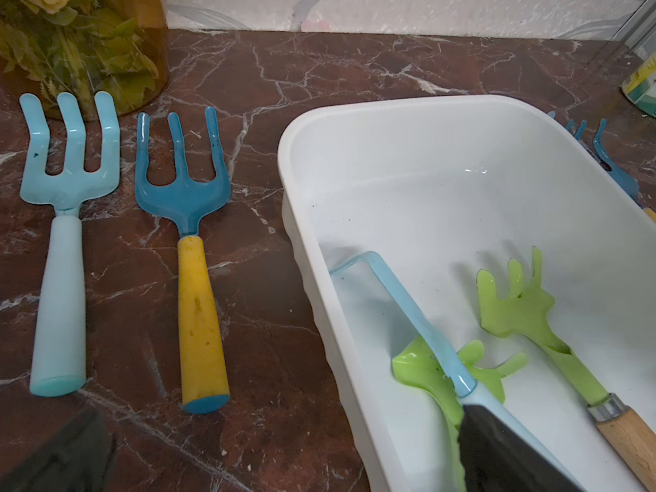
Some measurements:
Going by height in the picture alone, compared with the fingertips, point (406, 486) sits lower.
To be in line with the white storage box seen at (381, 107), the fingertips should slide 7.4 centimetres right.
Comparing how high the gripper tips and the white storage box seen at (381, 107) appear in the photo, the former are lower.
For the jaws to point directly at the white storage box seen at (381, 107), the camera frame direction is up.
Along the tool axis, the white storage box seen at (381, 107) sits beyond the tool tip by 21.1 centimetres.
